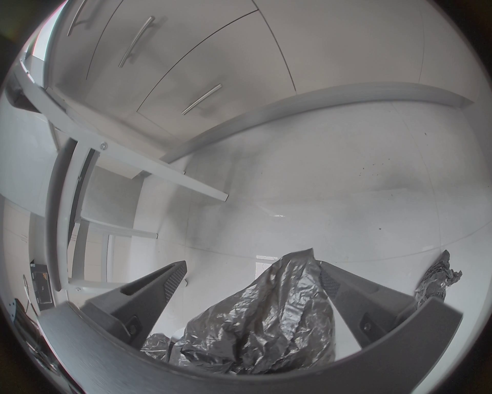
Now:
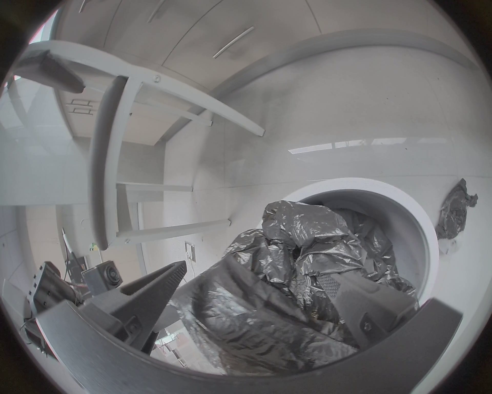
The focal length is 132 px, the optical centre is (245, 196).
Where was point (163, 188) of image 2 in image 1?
[129, 232]
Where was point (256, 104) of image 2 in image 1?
[225, 164]
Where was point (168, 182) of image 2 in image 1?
[136, 224]
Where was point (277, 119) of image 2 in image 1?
[242, 185]
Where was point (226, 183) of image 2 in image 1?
[187, 241]
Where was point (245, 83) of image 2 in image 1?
[220, 138]
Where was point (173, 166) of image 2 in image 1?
[145, 206]
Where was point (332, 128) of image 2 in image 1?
[296, 203]
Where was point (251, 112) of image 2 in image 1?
[219, 172]
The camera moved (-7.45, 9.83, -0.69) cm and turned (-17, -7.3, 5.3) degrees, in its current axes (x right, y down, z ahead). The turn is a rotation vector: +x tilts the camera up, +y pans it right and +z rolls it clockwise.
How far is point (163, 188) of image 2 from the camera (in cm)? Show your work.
In image 1: (129, 232)
Lens distortion: too large to triangulate
Estimated depth ≈ 59.8 cm
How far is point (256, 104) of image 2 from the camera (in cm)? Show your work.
In image 1: (225, 164)
Lens distortion: too large to triangulate
Estimated depth ≈ 44.6 cm
